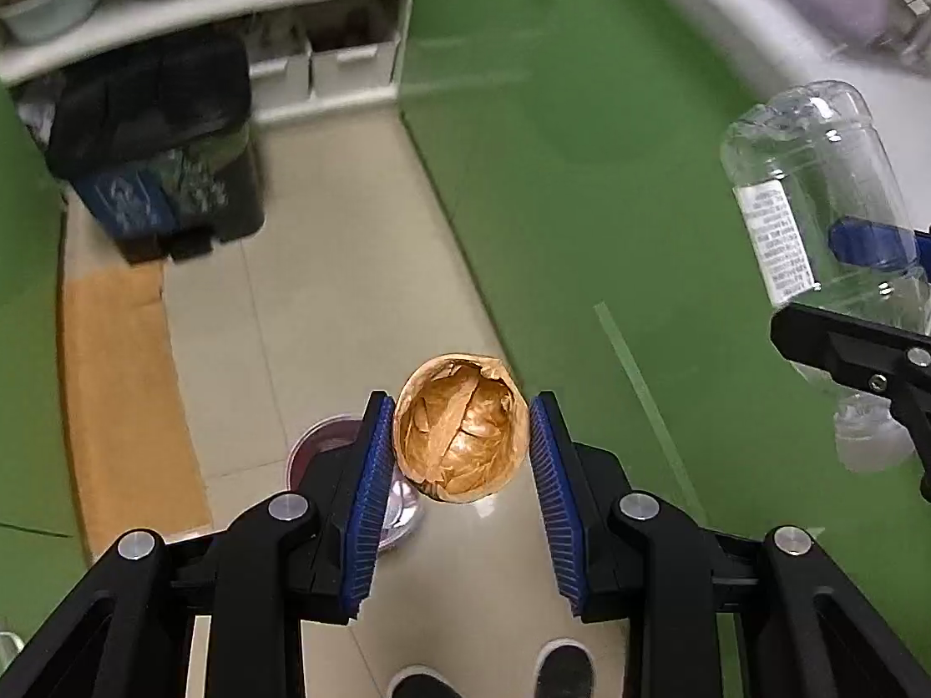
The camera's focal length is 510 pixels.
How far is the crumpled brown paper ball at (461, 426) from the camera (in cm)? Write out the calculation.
Real size ~ 3.5 cm
Opposite edges: (461, 353), (461, 504)
Size in the image = 504 - 353 = 151 px
Depth = focal length * real size / size in the image = 510 * 3.5 / 151 = 11.8 cm
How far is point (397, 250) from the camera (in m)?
1.122
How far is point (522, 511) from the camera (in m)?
0.888
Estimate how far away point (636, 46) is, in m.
0.433
